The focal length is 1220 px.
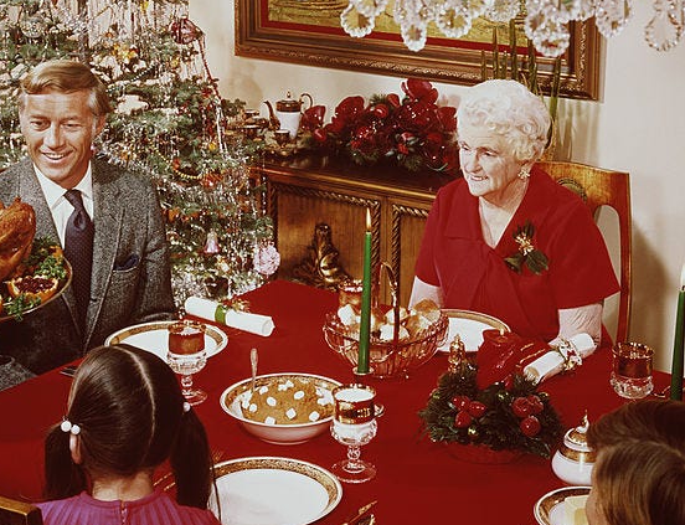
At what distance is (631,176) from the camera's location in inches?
164

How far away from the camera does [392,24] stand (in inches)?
181

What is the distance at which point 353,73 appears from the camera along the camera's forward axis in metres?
4.73

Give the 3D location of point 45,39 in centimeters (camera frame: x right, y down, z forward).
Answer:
(-101, -76, 413)

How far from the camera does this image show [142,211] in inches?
114

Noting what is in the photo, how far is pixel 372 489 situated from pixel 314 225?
8.31 ft

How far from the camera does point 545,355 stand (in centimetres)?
253

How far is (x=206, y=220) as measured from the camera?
437cm

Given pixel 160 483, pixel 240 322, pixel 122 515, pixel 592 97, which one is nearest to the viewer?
pixel 122 515

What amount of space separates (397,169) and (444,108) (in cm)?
27

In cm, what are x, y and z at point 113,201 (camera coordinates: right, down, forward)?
(-54, -14, 287)

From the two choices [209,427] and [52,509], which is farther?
[209,427]

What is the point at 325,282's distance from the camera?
4.52 m

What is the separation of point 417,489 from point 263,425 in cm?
32

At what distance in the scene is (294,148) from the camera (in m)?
4.56

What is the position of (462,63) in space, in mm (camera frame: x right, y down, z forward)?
(427, -710, 4411)

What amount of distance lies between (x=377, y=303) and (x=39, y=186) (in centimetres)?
84

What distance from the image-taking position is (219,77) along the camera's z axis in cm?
513

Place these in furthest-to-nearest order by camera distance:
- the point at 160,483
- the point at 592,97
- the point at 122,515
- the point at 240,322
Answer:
the point at 592,97 → the point at 240,322 → the point at 160,483 → the point at 122,515

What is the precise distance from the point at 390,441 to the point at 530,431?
27cm

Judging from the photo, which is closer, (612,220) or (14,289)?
(14,289)

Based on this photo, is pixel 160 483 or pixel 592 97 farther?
pixel 592 97

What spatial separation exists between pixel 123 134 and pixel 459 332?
1.94m
